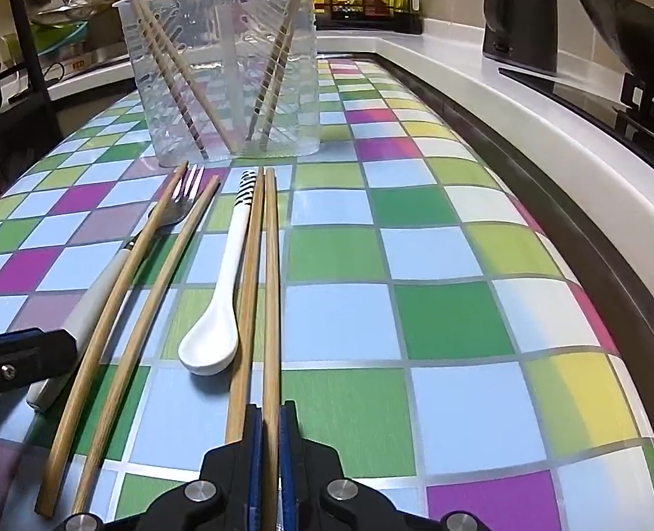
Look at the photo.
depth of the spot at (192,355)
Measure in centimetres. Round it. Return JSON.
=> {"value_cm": 13}
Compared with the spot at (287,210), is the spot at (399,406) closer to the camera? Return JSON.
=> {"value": true}
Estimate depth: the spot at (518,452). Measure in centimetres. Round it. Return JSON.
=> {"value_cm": 11}
